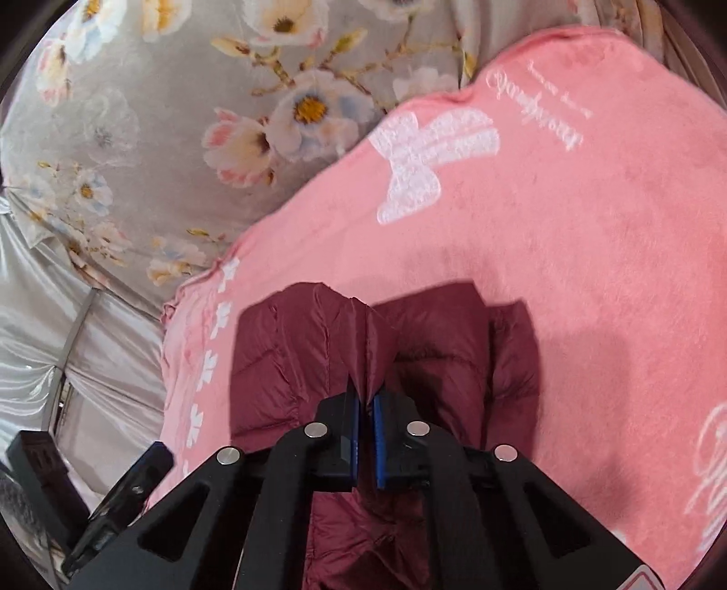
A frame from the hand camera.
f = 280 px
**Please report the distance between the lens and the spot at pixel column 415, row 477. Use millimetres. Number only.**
63

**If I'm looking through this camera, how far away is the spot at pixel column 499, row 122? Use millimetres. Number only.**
331

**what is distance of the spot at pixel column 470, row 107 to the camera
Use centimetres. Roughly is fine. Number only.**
39

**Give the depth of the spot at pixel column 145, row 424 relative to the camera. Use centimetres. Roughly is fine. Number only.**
66

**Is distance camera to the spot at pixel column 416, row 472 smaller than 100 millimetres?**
yes

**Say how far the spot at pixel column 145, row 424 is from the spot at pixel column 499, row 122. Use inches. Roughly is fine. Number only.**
48

